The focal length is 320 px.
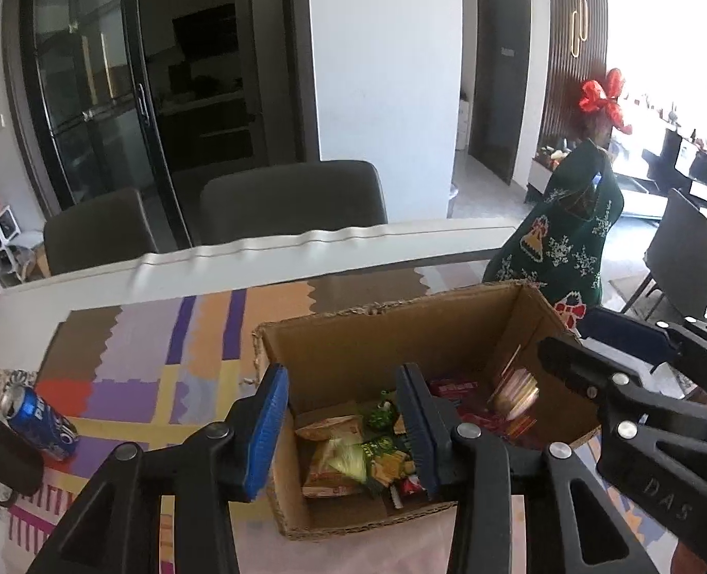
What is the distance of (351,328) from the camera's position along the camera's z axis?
0.235 metres

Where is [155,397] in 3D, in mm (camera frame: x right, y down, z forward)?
(-248, 138, 324)

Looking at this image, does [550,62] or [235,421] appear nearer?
[235,421]

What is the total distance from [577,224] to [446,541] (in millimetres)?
355

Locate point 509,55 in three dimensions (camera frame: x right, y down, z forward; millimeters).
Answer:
(1526, -2226, 2161)

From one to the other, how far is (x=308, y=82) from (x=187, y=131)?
7.604ft

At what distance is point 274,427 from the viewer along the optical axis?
9.4 cm

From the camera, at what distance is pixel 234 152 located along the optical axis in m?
2.826

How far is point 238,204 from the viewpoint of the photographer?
0.575 meters

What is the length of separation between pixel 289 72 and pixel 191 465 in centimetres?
134.9

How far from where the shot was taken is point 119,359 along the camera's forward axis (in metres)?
0.365

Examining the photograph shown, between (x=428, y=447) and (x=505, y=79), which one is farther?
(x=505, y=79)

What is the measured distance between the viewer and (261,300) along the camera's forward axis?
455mm

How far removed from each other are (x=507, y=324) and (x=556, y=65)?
248.9 cm

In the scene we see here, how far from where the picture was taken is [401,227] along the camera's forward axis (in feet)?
1.982

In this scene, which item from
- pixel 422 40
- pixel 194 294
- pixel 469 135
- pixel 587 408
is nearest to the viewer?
pixel 587 408

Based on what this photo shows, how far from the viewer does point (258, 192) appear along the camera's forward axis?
57.7cm

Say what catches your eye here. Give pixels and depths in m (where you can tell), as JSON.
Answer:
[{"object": "black mug", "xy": [5, 455]}, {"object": "blue Pepsi can", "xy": [41, 419]}, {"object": "blurred packet", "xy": [516, 388]}, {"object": "open cardboard box", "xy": [346, 347], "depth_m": 0.249}]
